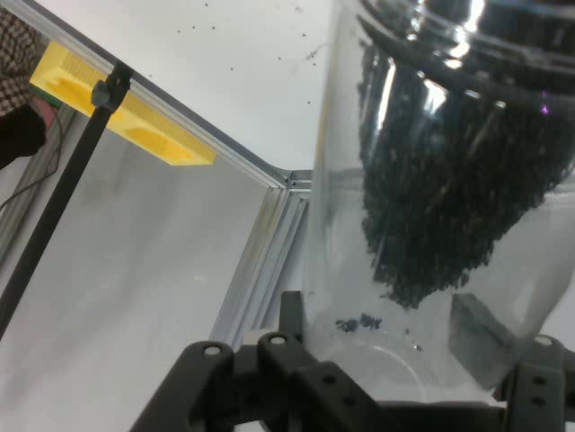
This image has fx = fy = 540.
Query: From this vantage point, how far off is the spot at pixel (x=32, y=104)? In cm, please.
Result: 137.1 cm
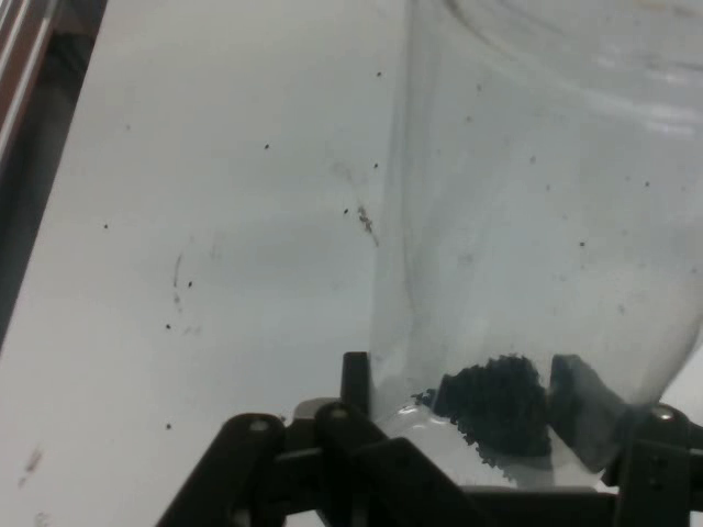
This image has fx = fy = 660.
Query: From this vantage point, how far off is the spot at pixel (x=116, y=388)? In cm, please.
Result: 36.0 cm
